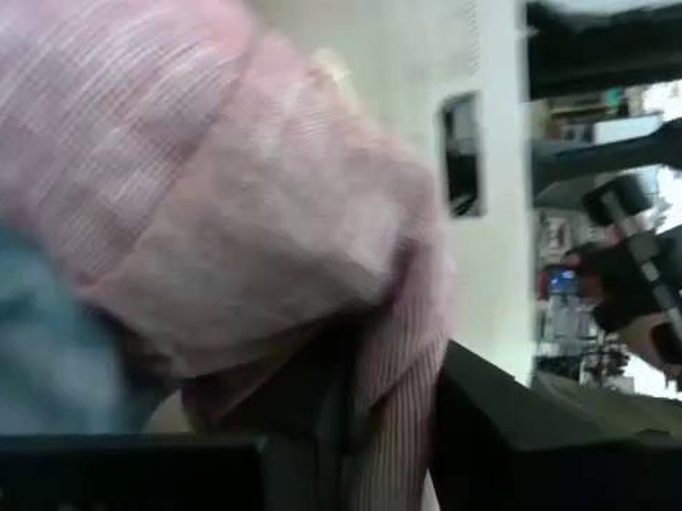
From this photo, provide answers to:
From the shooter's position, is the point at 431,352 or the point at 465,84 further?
the point at 465,84

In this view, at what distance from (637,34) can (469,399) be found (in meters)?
0.580

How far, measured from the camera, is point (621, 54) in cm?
50.8

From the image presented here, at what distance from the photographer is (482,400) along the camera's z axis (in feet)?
0.222

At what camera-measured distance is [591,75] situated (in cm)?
53.3

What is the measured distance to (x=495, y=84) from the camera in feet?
0.924

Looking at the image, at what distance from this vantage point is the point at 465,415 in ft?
0.230

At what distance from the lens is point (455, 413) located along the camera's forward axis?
0.245ft

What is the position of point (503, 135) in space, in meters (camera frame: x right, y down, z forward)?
(0.102, -0.076, 0.291)

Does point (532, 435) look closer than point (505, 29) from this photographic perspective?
Yes

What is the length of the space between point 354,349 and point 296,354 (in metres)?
0.011

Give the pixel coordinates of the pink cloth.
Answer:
(367,383)

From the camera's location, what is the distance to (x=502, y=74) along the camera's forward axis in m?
0.279

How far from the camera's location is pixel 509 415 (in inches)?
2.49

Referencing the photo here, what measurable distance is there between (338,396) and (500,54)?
0.263 metres

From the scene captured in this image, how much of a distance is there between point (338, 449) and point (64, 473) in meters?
0.053

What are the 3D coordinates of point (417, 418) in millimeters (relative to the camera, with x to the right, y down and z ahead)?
(13, 29, 81)

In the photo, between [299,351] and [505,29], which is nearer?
[299,351]
